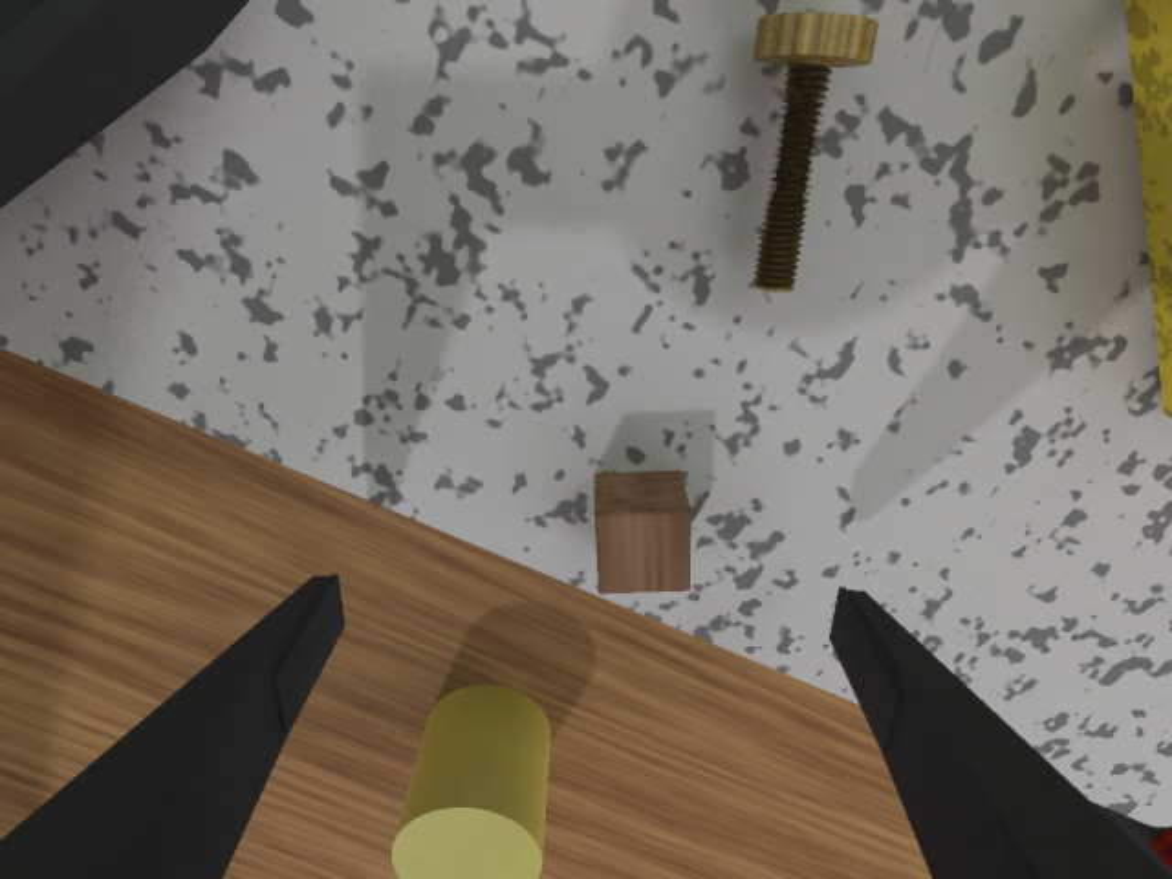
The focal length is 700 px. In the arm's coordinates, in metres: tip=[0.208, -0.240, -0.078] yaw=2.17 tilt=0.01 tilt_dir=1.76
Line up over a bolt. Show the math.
Bolt: pixel (808, 77)
Going straight down, the gripper lands at: (587, 552)
Gap right in the image ≈ 0.034 m
Gap up in the image ≈ 0.101 m
Image right, in the arm's axes = (cos(yaw), sin(yaw)) = (cos(2.17), sin(2.17)) = (-0.564, 0.826)
Image up, in the arm's axes = (-sin(yaw), cos(yaw)) = (-0.826, -0.564)
Move = gap right * image right + gap up * image up = 0.034 * (-0.564, 0.826) + 0.101 * (-0.826, -0.564) = (-0.103, -0.029) m
New position = tip + move = (0.208, -0.240) + (-0.103, -0.029) = (0.105, -0.269) m
Length of the move = sqrt((-0.103)^2 + (-0.029)^2) = 0.107 m
Lined up before moving (within 0.02 m)? 0.107 >= 0.02, so no
